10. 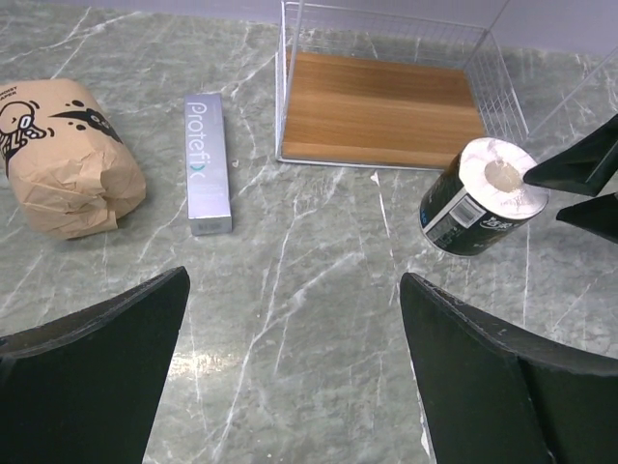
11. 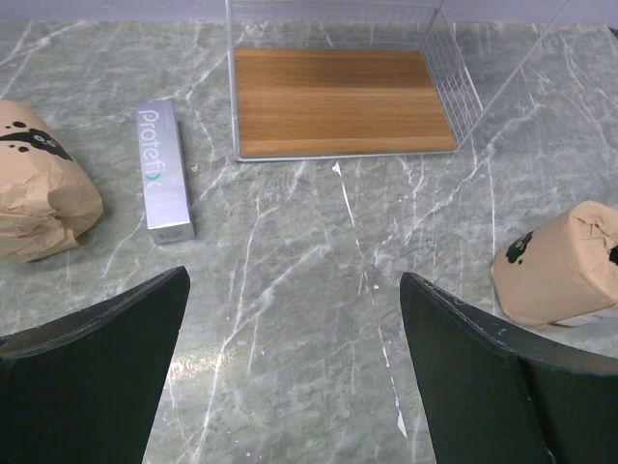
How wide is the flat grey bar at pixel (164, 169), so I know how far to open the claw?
About 43 millimetres
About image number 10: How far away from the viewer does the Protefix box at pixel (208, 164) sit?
About 409 millimetres
